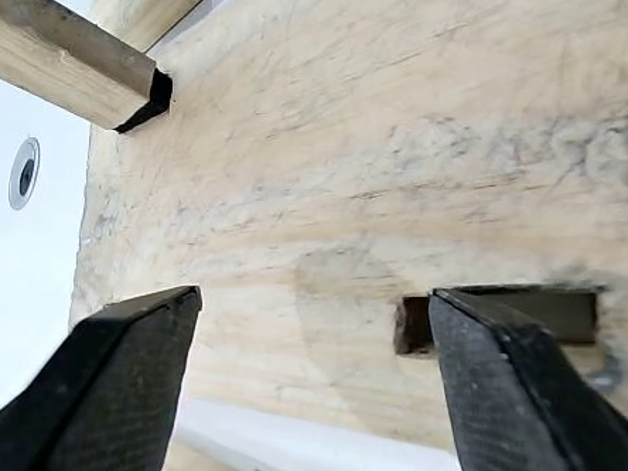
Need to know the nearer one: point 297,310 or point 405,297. point 405,297
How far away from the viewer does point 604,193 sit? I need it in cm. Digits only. 8.3
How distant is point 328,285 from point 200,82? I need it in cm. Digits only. 10.8
